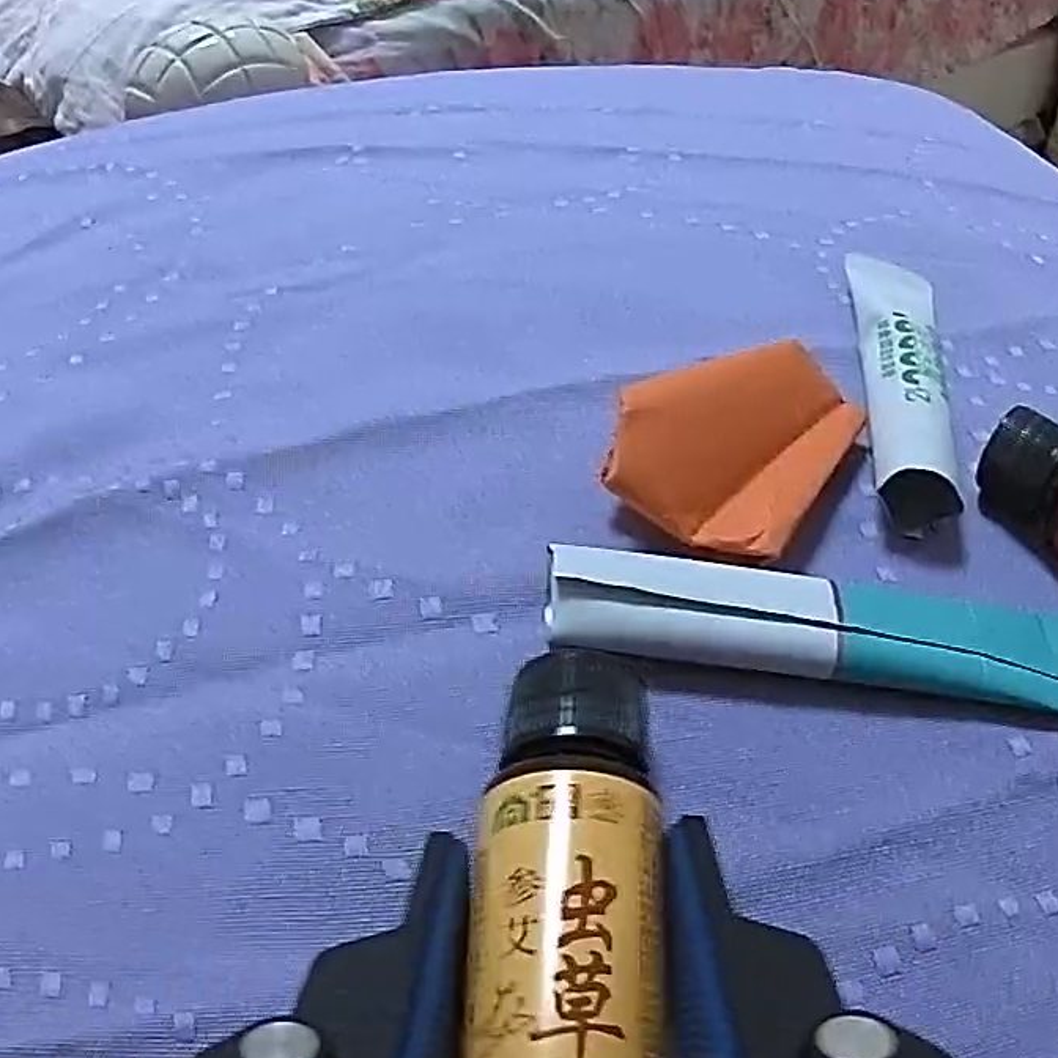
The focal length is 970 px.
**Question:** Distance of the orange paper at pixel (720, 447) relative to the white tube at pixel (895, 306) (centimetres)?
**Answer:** approx. 7.8 centimetres

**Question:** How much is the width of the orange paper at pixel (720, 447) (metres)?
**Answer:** approx. 0.037 metres

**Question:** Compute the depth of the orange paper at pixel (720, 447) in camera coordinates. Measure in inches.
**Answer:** approx. 6.4 inches

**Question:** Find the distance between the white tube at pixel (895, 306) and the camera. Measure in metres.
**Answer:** approx. 0.205 metres

